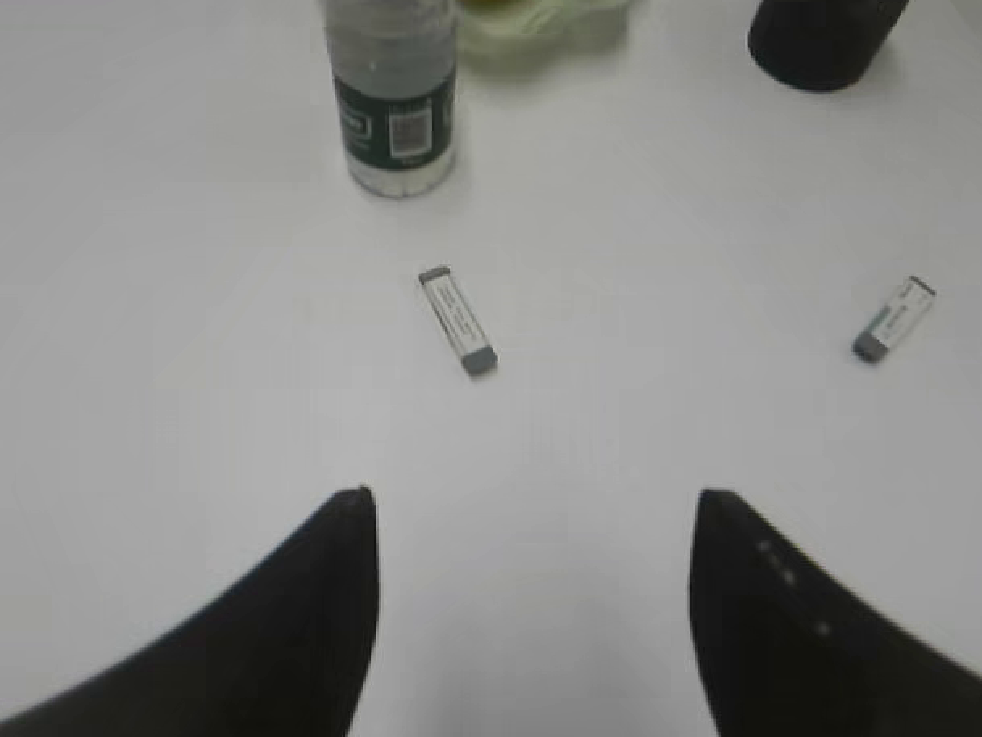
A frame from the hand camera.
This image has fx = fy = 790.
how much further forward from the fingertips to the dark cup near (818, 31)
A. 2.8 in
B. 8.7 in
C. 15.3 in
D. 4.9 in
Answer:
C
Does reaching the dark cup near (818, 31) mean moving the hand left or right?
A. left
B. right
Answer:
B
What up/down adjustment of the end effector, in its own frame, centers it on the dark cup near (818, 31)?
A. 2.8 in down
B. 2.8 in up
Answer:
B
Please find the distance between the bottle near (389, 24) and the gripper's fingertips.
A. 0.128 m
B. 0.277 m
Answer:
B
